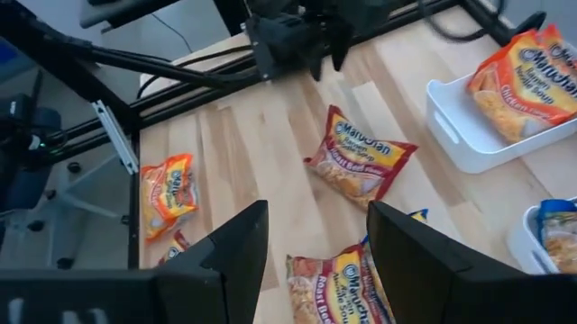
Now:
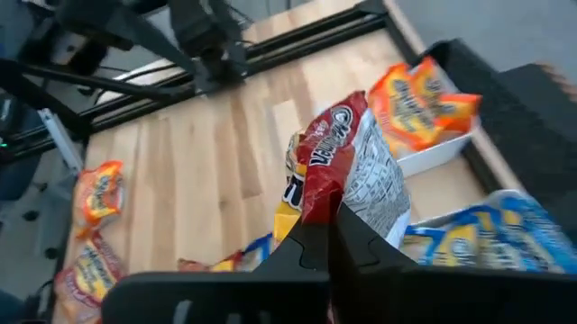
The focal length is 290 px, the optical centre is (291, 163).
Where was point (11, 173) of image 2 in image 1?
[26, 179]
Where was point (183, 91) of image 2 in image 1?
[246, 77]
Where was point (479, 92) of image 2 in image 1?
hidden
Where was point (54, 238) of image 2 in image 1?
[66, 248]
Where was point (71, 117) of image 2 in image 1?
[123, 109]
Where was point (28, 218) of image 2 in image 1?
[33, 228]
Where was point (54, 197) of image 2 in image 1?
[64, 205]
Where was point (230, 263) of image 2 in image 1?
[354, 255]
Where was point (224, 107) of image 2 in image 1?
[294, 93]
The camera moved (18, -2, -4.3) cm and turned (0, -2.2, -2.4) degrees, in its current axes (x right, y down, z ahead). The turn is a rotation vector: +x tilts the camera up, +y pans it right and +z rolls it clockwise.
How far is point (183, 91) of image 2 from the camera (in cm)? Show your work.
In image 1: (246, 77)
Lens distortion: small
Corrected for the turn = (246, 77) rotated by (0, 2.2, 2.4) degrees = (261, 76)
Shift in x = 261 - 183 = 78 px
Pixels from centre = 261 - 291 = -30 px
Depth = (focal length * move right - pixels from centre * move ahead) / shift = (290 * 18 - (-30) * (-4.3)) / 78 = (5220 - 129) / 78 = 5091 / 78 = 65.3 cm
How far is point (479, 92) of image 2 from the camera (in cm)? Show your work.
In image 1: hidden, so can't triangulate
Estimated depth: about 78.7 cm
